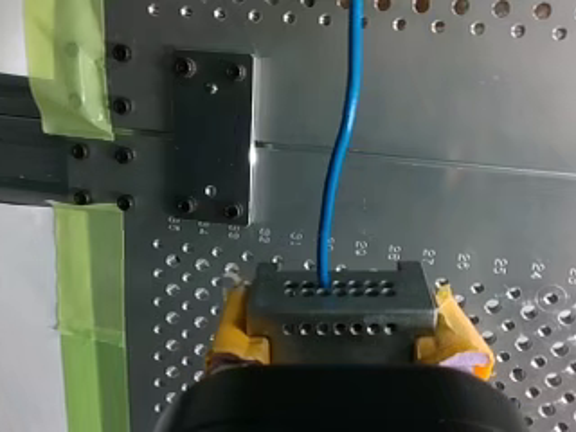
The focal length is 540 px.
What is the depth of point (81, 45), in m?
0.321
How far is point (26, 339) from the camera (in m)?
0.389
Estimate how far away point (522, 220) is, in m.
0.299
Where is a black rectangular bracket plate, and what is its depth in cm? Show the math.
Location: (211, 81)
Edge pixels: (208, 220), (212, 52)
Size in pixels = sqrt((212 - 208)^2 + (220 - 52)^2) = 168 px
Actual size: about 9.7 cm
Depth = focal length * actual size / size in pixels = 540 * 9.7 / 168 = 31.2 cm
